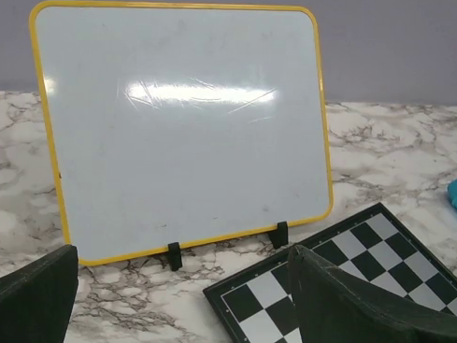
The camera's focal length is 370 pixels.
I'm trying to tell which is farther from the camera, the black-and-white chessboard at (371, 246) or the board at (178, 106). the black-and-white chessboard
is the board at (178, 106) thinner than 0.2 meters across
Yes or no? no
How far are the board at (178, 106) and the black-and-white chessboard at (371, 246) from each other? 0.313 meters
